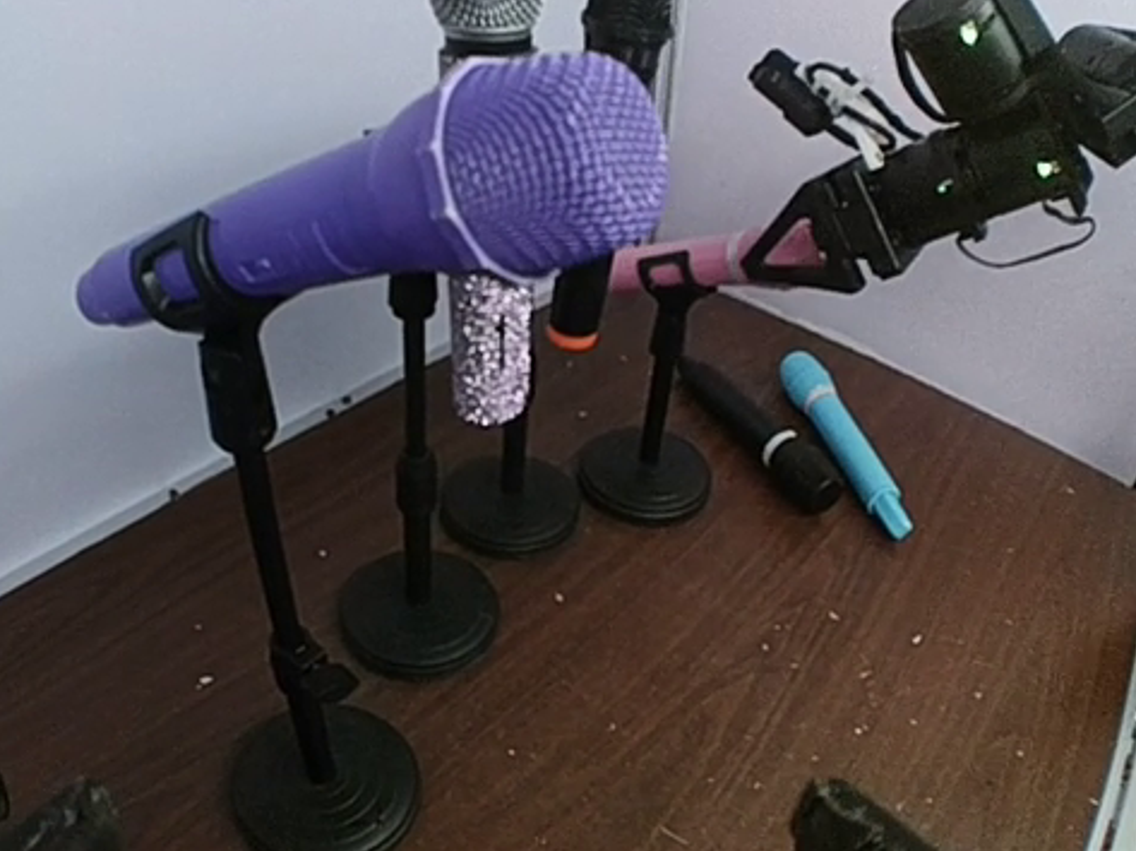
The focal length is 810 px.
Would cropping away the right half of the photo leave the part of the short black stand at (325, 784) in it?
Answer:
yes
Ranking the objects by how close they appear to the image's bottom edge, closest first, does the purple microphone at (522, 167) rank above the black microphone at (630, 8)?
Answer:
yes
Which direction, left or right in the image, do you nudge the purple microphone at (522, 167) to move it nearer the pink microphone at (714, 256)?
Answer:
right
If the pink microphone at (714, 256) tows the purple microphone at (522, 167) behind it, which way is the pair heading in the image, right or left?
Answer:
right
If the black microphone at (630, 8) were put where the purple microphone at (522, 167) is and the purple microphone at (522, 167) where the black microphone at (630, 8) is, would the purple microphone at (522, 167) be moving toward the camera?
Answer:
no
